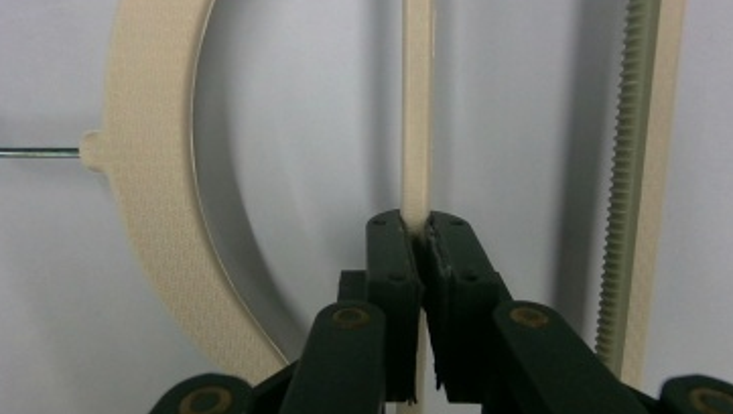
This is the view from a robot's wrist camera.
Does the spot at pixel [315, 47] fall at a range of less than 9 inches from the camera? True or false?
True.
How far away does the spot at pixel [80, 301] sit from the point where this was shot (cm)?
11.5 centimetres.
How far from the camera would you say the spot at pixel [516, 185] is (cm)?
11.4 centimetres.
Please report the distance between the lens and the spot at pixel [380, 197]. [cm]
11.3 centimetres.
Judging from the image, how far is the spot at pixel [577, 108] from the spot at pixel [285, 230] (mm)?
81 millimetres.
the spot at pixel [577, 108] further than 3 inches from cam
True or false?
True.
